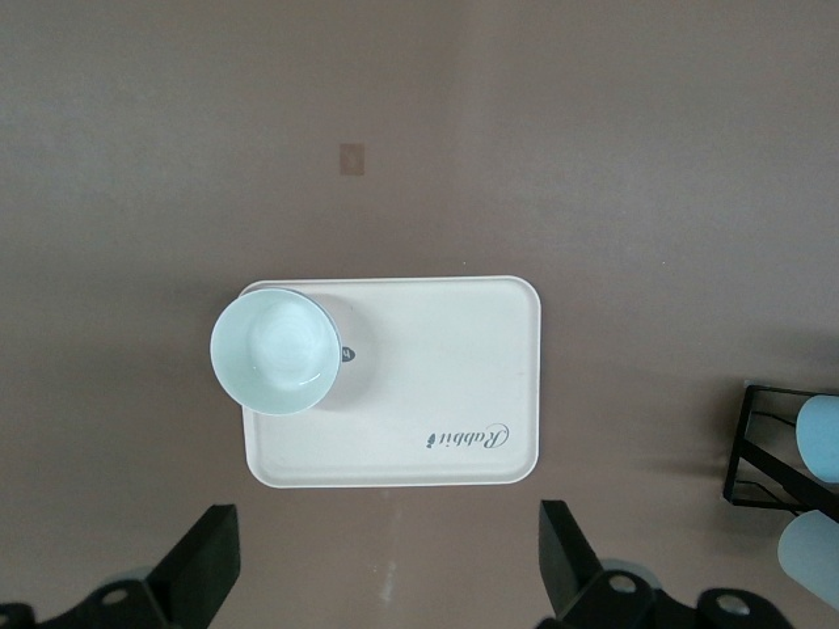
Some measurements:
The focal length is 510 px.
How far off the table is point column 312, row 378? 0.8 inches.
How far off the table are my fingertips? 14.1 inches.
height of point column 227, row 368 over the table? 2.1 inches.
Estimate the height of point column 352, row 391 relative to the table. 0.0 inches.
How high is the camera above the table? 20.1 inches.
